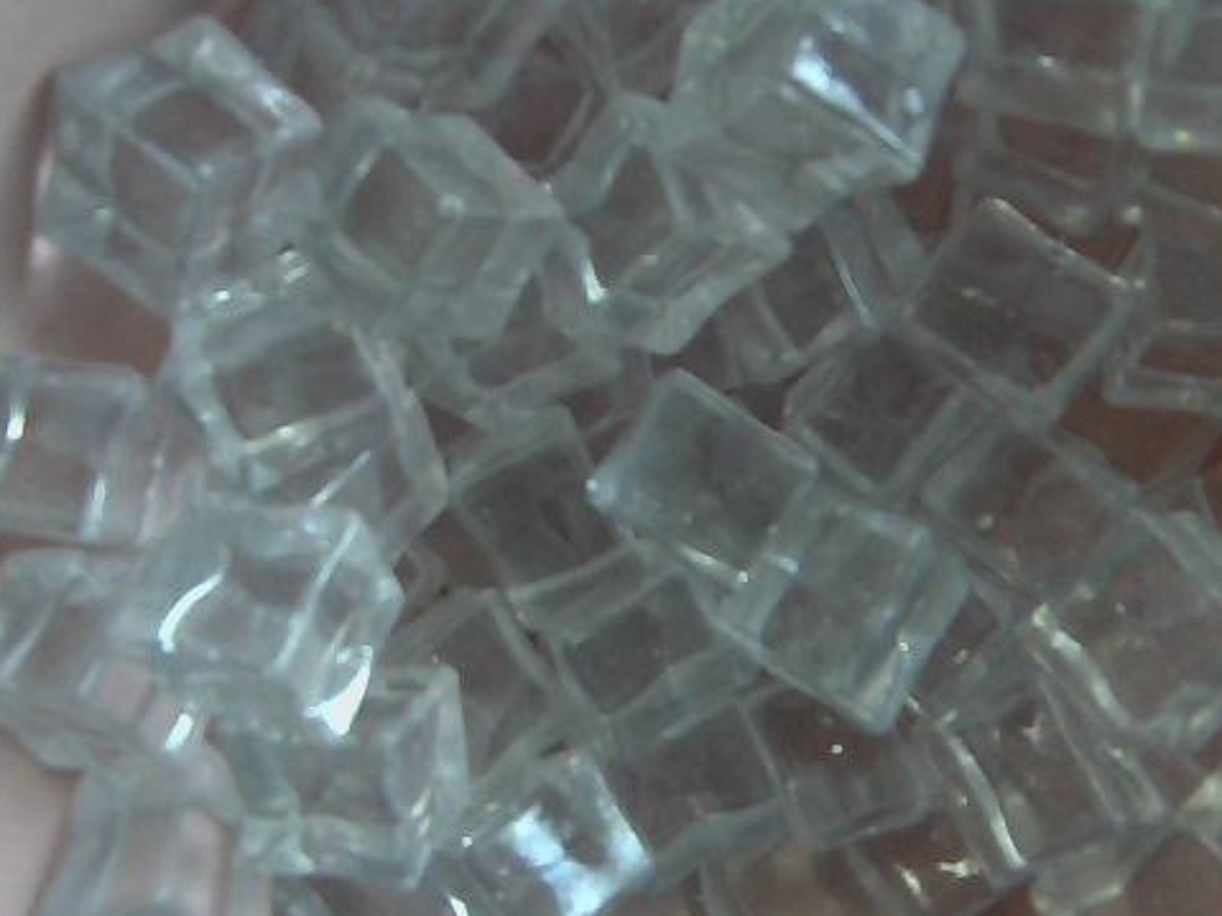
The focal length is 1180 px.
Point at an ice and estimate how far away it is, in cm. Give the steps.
Pixel: (54, 450)
Endpoints: (54, 538), (76, 363)
Size in pixels = √((76 − 54)² + (538 − 363)²) = 176 px
True size ≈ 2.0 cm
Depth = focal length × true size / size in pixels = 1180 × 2.0 / 176 = 13.4 cm
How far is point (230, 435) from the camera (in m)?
0.141
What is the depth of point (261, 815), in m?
0.145
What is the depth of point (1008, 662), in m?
0.158
